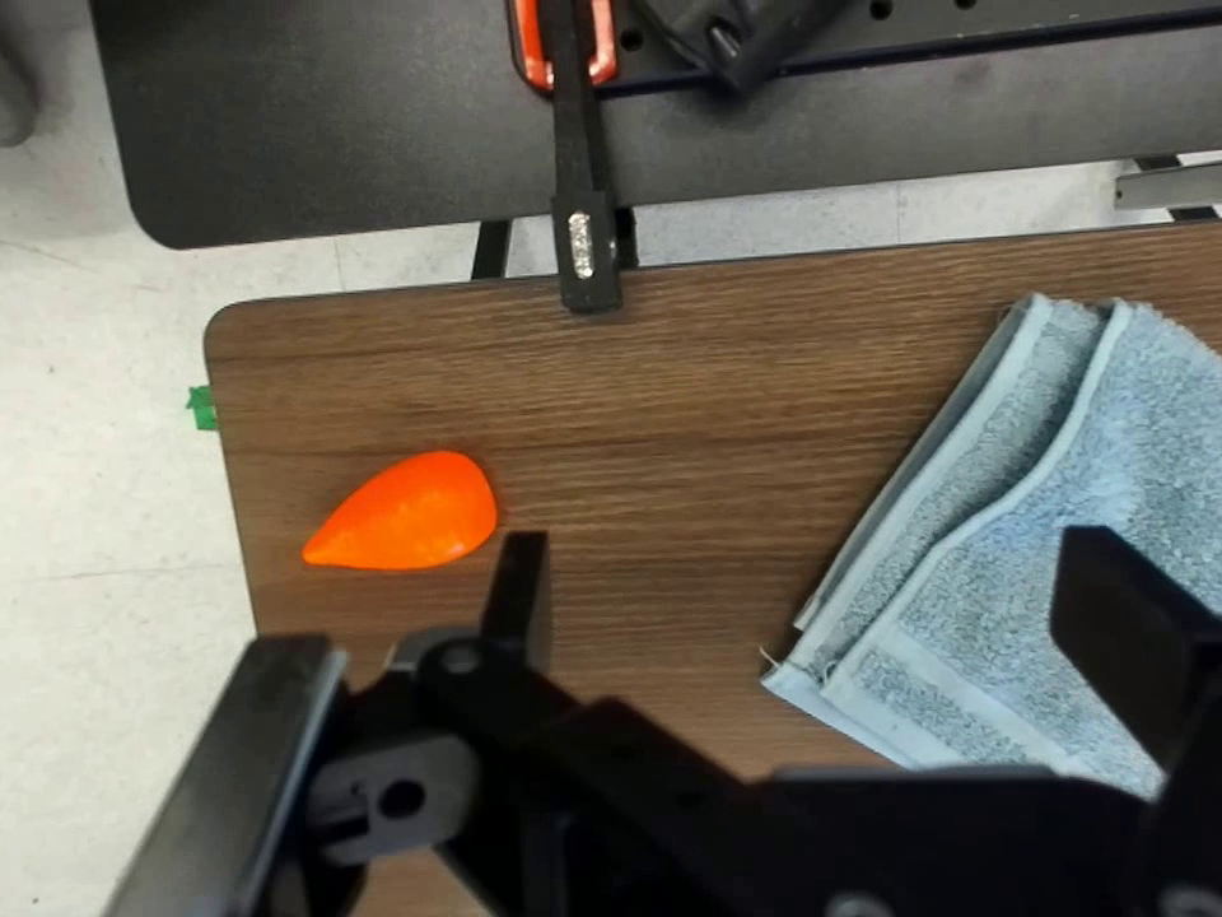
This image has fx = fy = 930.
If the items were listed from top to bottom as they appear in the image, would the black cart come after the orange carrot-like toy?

no

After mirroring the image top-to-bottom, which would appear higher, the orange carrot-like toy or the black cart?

the orange carrot-like toy

